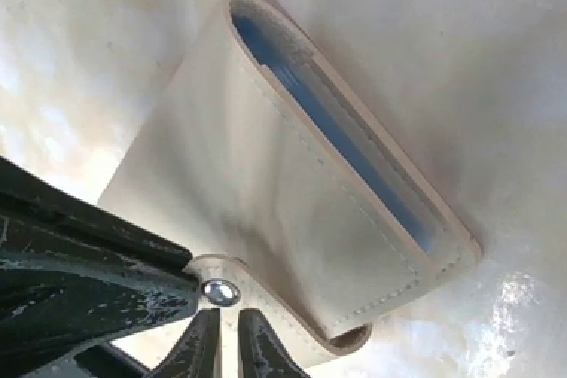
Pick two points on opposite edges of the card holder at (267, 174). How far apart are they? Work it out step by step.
Physical size ≈ 7.7 cm
Opposite edges: (164, 92), (458, 272)
Apparent size = sqrt((458 - 164)^2 + (272 - 92)^2) = 345 px
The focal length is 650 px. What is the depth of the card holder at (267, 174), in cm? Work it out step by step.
Depth = focal length * physical size / apparent size = 650 * 7.7 / 345 = 14.5 cm
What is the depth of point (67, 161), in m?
0.23
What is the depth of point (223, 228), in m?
0.16
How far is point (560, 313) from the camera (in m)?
0.14
